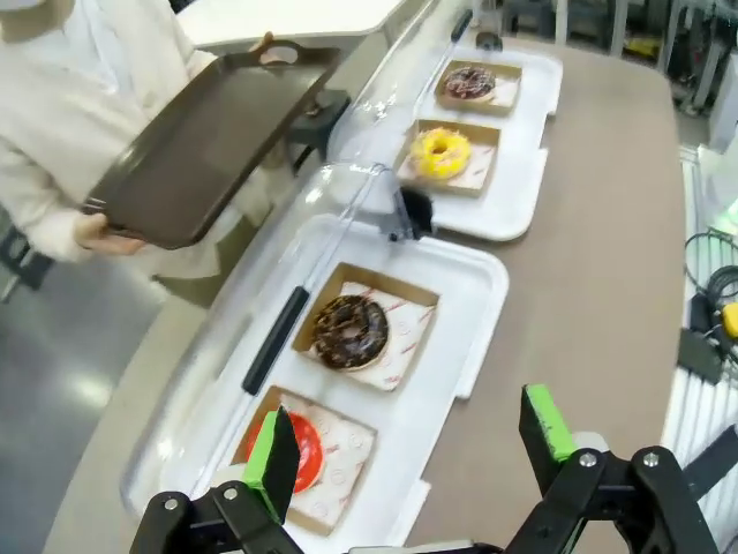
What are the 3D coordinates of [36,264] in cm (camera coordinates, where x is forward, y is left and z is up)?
(209.4, 212.9, 11.3)

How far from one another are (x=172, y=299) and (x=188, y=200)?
143.0 cm

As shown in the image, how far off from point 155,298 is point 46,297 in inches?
38.45

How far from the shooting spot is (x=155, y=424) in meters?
0.331

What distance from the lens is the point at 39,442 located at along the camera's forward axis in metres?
1.517

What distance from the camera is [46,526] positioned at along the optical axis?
128.3cm

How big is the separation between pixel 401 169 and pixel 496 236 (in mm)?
179

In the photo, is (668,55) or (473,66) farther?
(668,55)

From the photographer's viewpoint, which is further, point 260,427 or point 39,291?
point 39,291

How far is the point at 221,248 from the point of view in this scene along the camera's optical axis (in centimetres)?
78.2

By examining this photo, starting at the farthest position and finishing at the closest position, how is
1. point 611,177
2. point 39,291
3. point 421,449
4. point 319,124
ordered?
point 39,291 > point 319,124 > point 611,177 > point 421,449

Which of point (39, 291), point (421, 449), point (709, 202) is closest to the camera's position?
point (421, 449)

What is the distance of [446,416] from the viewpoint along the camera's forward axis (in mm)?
440

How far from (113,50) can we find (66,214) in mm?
280

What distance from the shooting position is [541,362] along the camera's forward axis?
0.456 meters

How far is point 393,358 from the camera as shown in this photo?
0.489 m

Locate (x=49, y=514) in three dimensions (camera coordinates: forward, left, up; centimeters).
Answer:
(131.5, 148.5, -108.1)

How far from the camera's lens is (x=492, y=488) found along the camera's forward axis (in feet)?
1.310

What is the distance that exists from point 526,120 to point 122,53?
2.200ft

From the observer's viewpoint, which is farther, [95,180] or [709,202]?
[709,202]

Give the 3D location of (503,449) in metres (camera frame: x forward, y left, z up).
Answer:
(0.418, -0.150, -0.183)

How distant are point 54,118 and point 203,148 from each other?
0.835 feet

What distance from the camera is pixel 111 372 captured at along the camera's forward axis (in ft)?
5.323
